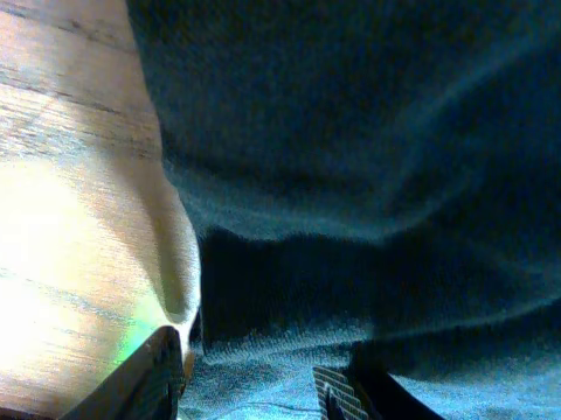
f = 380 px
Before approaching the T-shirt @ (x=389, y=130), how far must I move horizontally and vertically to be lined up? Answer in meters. 0.020 m right, 0.060 m up
